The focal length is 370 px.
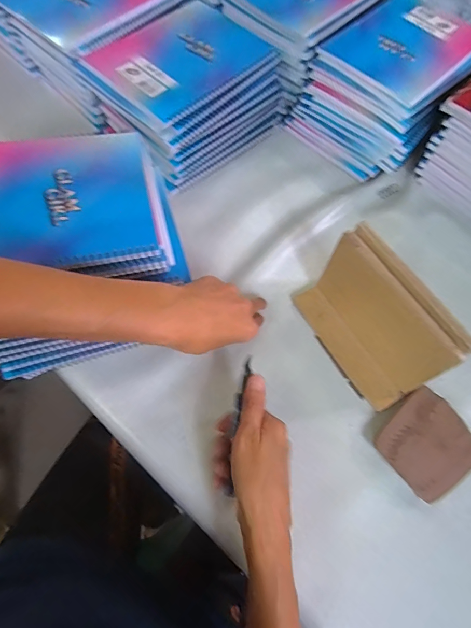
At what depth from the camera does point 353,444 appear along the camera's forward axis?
382mm

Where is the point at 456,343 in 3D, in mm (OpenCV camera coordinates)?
(190, 26, 315)

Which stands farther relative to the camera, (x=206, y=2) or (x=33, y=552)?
(x=206, y=2)

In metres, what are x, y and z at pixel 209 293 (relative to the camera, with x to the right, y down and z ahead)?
(-0.022, -0.018, 0.326)

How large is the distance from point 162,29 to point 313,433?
0.540 m

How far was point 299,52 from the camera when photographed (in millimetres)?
500

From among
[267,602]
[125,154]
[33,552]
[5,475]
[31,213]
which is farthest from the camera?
[5,475]

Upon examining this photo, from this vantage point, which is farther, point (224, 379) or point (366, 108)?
point (366, 108)

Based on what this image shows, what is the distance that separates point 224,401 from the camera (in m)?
0.386

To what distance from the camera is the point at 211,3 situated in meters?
0.531

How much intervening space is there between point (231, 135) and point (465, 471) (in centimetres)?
48.7

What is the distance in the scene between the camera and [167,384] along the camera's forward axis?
39.2 centimetres

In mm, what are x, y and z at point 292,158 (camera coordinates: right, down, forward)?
(83, -225, 546)

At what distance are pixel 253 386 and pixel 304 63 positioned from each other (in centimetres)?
44.7

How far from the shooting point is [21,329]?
24.2cm

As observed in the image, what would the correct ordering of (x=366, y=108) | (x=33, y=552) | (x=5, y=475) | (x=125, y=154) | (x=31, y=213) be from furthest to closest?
(x=5, y=475) > (x=366, y=108) > (x=33, y=552) > (x=125, y=154) > (x=31, y=213)

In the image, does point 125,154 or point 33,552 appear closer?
point 125,154

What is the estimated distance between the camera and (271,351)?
0.409 metres

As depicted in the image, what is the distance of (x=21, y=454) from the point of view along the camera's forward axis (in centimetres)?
120.2

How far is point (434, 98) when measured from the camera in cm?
47.4

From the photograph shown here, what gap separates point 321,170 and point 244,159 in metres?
0.113

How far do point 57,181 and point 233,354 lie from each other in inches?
9.40

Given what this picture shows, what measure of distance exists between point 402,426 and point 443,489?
0.222ft
